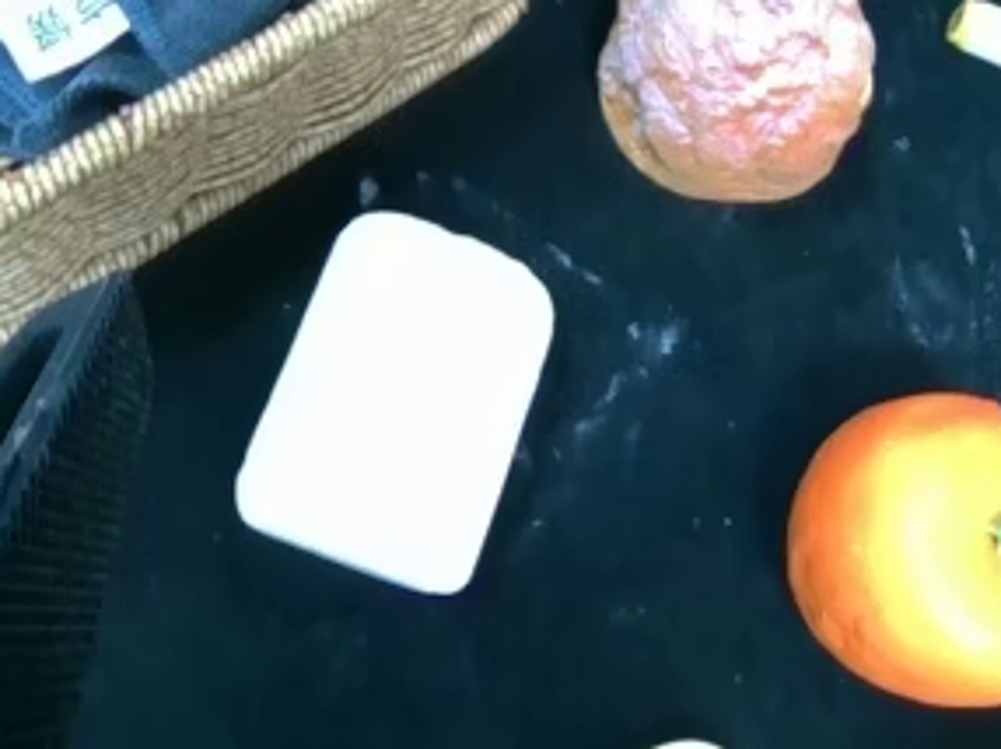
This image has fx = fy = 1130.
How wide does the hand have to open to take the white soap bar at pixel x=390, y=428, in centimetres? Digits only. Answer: 5.8
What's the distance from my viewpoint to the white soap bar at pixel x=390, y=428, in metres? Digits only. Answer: 0.269
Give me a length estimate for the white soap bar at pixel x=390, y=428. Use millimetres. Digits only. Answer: 84
